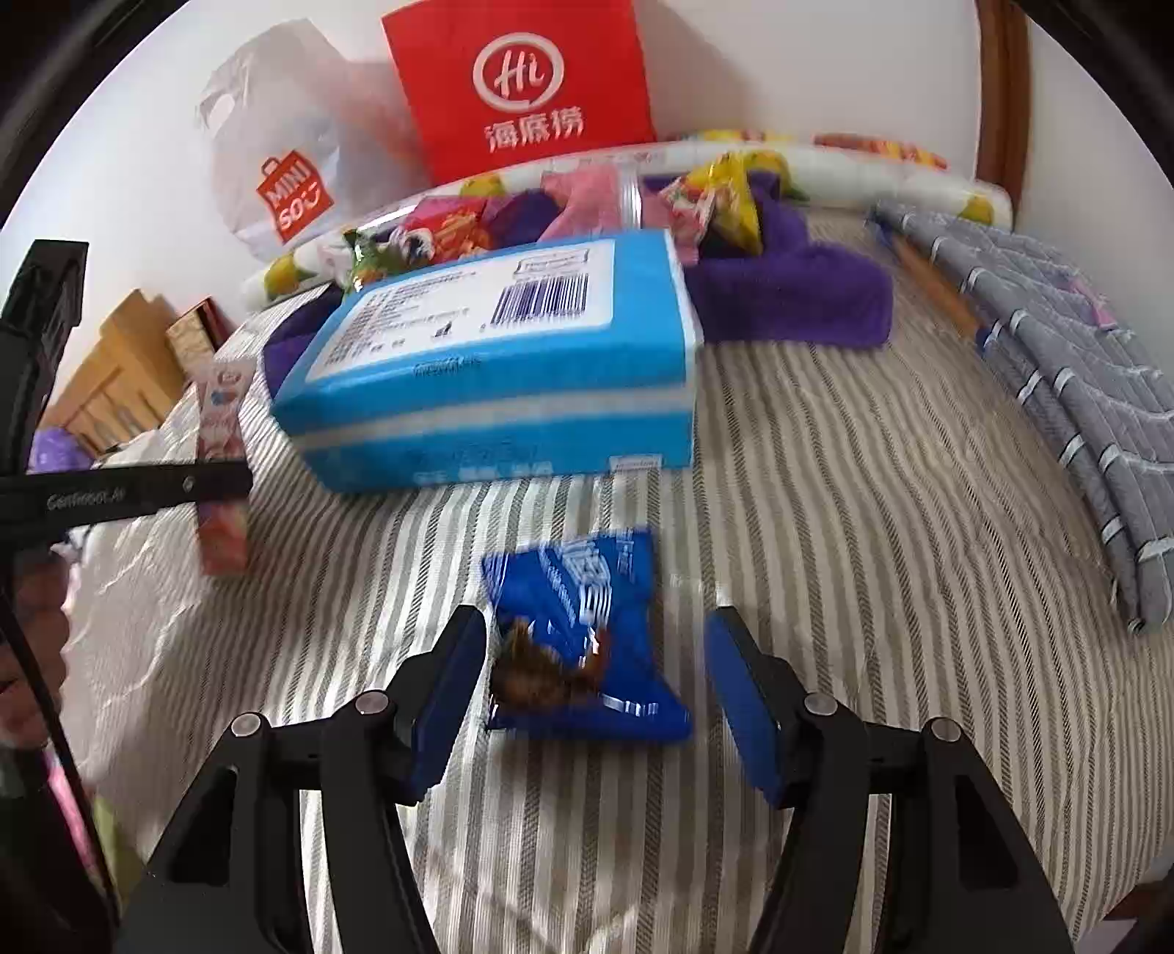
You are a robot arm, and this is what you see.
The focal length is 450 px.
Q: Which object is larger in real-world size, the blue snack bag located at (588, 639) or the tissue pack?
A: The tissue pack.
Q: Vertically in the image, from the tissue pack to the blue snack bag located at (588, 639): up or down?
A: Down.
